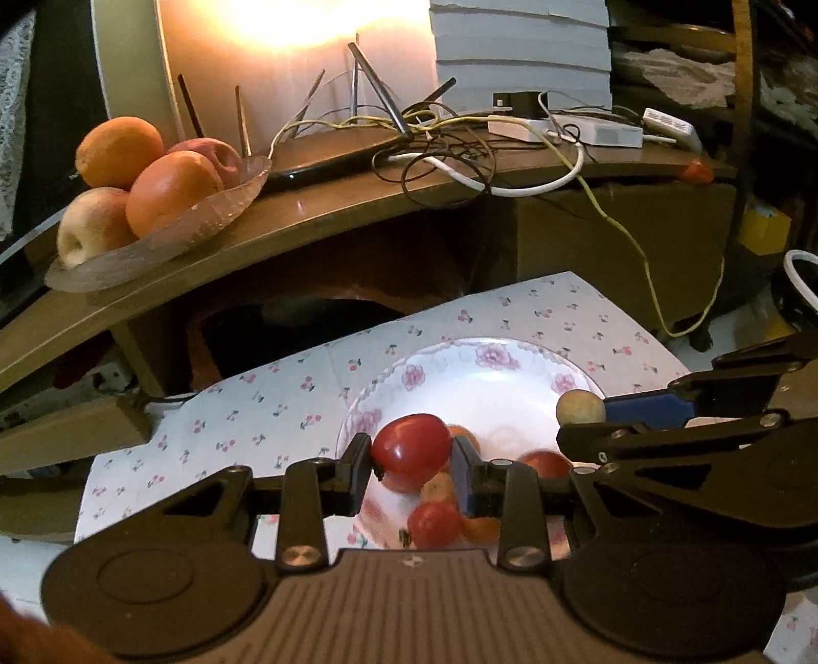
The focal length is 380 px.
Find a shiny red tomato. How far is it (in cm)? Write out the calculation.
Pixel: (411, 450)
Endpoints: (382, 479), (440, 419)
Apparent size = √((440 − 382)² + (479 − 419)²) = 83 px
True size ≈ 3.4 cm
Distance = focal length × true size ÷ apparent size = 380 × 3.4 ÷ 83 = 15.6 cm
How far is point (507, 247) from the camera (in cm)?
39.4
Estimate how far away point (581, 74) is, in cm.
55.2
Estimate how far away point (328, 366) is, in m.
0.344
